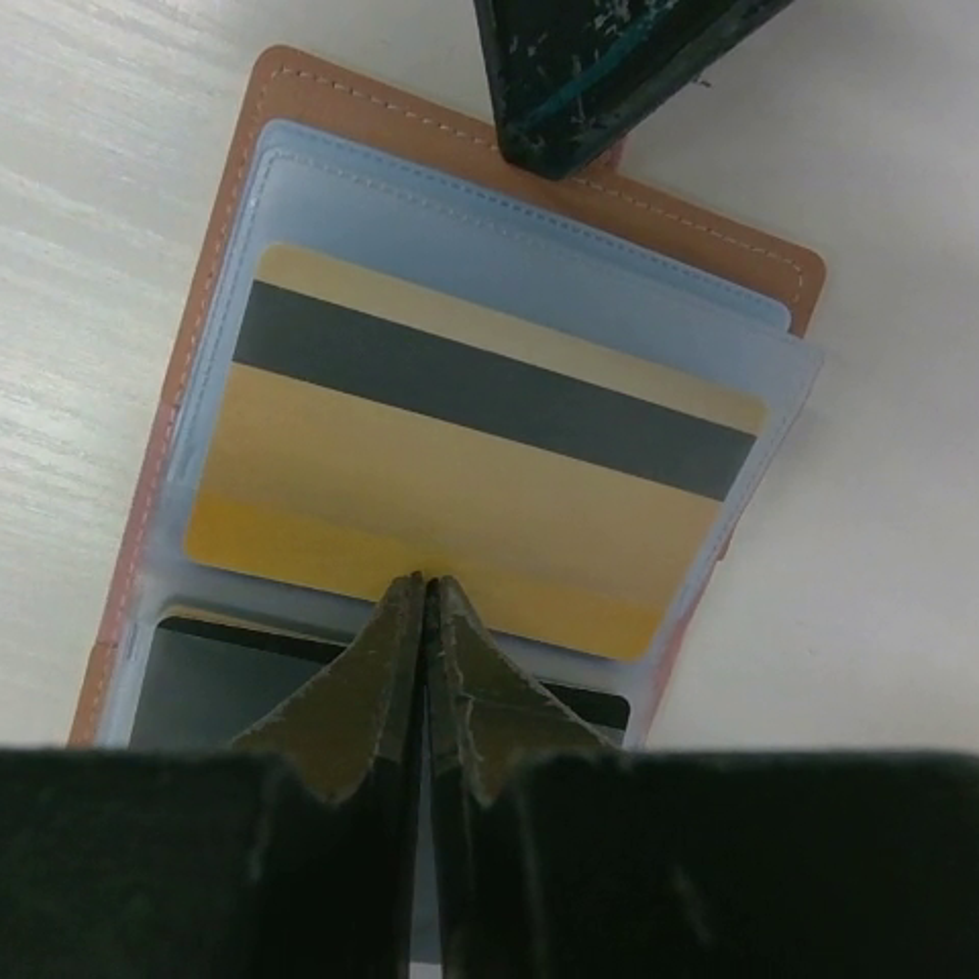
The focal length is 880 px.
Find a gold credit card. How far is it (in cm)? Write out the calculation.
Position in the image: (445, 443)
Opposite edges: (223, 395), (700, 550)
Size in the image = √((700 − 223)² + (550 − 395)²) = 502 px
Physical size ≈ 8.4 cm
Depth = focal length × physical size / size in the image = 880 × 8.4 / 502 = 14.7 cm
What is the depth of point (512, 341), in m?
0.14
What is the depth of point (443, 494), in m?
0.14
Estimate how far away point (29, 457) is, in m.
0.14
